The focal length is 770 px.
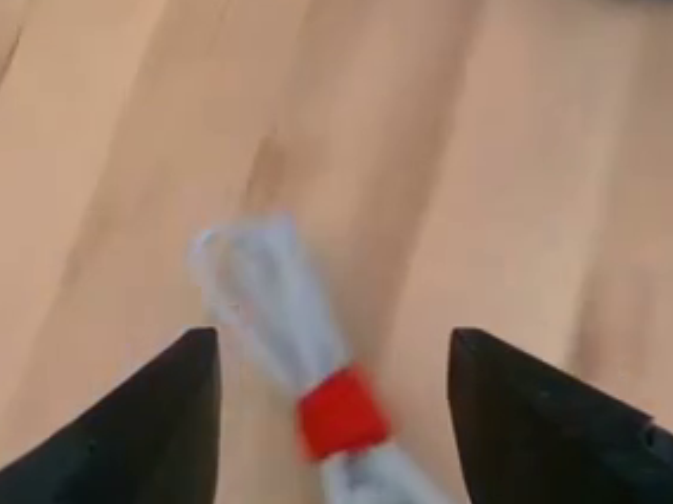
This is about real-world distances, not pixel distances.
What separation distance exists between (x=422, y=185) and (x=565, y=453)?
13.2 centimetres

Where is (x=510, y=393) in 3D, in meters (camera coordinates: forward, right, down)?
(0.088, 0.019, 0.016)

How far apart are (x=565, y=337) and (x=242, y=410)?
8.0 centimetres

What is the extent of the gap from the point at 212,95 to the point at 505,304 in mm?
101

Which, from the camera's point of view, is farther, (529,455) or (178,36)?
(178,36)

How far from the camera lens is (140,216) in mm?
215

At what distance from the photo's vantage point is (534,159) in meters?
0.20

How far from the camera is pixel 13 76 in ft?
0.77

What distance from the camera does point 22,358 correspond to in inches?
8.21

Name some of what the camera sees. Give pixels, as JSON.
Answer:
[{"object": "red band", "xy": [335, 422]}]

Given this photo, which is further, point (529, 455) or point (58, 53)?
point (58, 53)

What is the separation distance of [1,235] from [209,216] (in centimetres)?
6.5

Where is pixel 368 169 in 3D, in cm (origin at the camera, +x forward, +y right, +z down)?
(20.7, 0.8, -2.2)

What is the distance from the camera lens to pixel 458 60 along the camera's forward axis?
0.21 metres

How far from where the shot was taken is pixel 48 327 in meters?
0.21

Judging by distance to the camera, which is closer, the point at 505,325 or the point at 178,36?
the point at 505,325

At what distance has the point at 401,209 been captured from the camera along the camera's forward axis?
0.20 meters

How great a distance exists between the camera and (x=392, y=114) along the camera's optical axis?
210 millimetres
